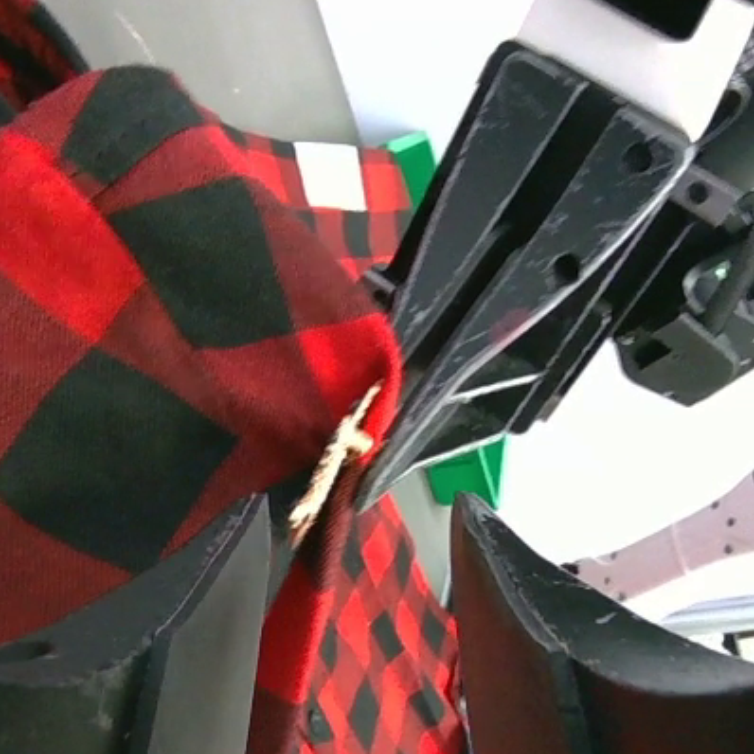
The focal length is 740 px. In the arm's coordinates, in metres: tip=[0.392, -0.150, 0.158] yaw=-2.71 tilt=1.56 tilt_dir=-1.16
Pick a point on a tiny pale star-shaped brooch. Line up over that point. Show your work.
Tiny pale star-shaped brooch: pixel (338, 457)
Where the gripper would land: (76, 581)
Gap right in the image: about 0.006 m
Gap up in the image: about 0.019 m
Image right, in the arm's axes = (cos(yaw), sin(yaw)) = (cos(-2.71), sin(-2.71)) = (-0.908, -0.418)
Image up, in the arm's axes = (-sin(yaw), cos(yaw)) = (0.418, -0.908)
Move = gap right * image right + gap up * image up = 0.006 * (-0.908, -0.418) + 0.019 * (0.418, -0.908) = (0.002, -0.020) m
Target = tip + move = (0.392, -0.150) + (0.002, -0.020) = (0.394, -0.170) m
Distance to move = sqrt(0.002^2 + (-0.020)^2) = 0.02010 m
Already lined up (within 0.02 m)? 0.02010 >= 0.02, so no
